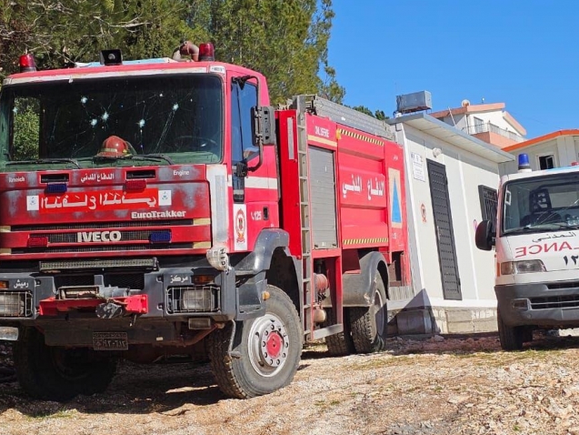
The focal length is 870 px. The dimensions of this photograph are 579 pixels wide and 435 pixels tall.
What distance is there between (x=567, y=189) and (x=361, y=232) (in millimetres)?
2576

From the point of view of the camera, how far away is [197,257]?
24.5ft

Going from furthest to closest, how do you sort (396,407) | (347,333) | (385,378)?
(347,333)
(385,378)
(396,407)

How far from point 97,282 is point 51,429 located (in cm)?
128

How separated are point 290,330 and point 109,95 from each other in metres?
2.80

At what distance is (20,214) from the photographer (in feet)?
25.1

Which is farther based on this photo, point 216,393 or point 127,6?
point 127,6

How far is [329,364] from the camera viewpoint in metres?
10.4

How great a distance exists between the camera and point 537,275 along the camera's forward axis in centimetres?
955

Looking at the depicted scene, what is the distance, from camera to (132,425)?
7366 millimetres

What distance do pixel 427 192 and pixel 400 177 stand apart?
4527 mm

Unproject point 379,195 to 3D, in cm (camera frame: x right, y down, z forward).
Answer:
(123, -30, 1191)

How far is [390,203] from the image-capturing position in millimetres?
12342

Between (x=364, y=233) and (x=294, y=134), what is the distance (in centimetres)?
253

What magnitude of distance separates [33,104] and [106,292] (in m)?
1.98

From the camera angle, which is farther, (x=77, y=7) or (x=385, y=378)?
(x=77, y=7)

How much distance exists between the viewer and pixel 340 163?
10.5 m

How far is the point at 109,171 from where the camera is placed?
295 inches

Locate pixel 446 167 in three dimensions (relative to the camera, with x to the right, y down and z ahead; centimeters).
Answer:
(348, -110, 1926)

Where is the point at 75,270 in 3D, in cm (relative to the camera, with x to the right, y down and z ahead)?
(-187, 46, 761)

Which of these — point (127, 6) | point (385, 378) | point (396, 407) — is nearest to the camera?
point (396, 407)

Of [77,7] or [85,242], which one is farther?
[77,7]

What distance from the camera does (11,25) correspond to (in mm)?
12964
